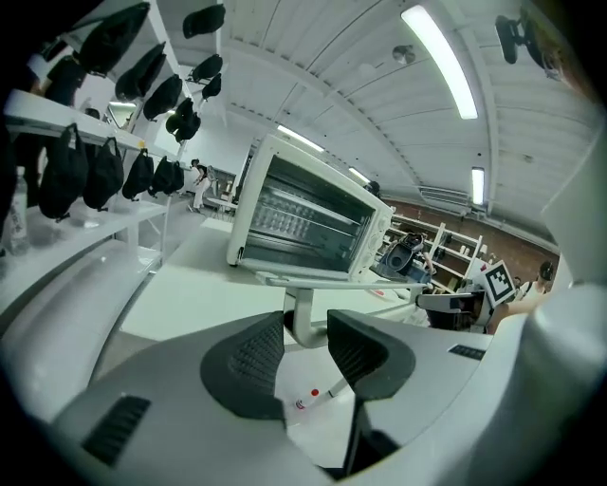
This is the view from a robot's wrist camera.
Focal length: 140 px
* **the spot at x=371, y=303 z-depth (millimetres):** 356
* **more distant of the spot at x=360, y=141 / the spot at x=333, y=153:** spot at x=333, y=153
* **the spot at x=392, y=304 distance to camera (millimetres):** 388
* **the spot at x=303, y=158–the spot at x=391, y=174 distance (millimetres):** 4505
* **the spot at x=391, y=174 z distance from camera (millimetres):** 3555
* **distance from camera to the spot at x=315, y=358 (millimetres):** 167
